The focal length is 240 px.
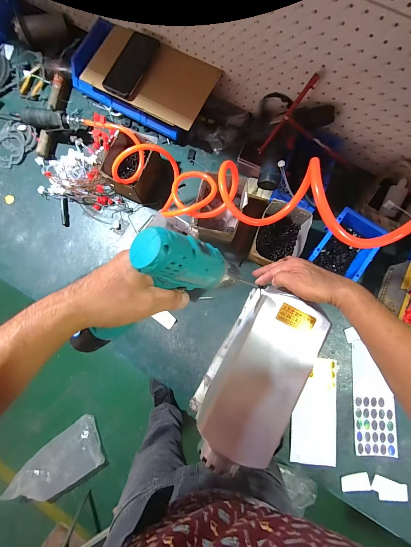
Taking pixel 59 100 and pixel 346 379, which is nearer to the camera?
pixel 346 379

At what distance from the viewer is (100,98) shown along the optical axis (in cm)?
67.9

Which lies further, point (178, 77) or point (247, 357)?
point (178, 77)

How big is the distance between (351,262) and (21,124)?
1.00 metres

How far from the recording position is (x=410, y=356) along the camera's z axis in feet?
1.00

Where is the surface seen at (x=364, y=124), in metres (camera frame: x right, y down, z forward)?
(0.347, -0.324, 0.531)

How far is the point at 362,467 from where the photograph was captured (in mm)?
573

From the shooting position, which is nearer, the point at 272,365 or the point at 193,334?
the point at 272,365

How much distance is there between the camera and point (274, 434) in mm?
416

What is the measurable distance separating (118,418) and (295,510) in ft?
3.12

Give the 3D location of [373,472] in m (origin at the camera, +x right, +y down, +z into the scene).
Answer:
(0.395, 0.470, 0.574)

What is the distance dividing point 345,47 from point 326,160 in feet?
0.64

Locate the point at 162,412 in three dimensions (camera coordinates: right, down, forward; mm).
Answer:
(-191, 617, 1079)

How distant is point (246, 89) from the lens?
61.9 cm

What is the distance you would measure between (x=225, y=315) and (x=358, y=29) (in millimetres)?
594

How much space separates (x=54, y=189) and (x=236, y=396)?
0.69 meters

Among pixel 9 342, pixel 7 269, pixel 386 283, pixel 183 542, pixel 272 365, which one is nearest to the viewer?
pixel 9 342

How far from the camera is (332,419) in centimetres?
58.9

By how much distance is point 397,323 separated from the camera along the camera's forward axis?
0.32 m

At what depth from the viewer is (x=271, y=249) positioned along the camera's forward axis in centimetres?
62.1

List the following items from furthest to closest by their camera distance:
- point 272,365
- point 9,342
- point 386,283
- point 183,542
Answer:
point 386,283
point 272,365
point 183,542
point 9,342

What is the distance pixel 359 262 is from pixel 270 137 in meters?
0.36

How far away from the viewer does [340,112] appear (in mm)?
534
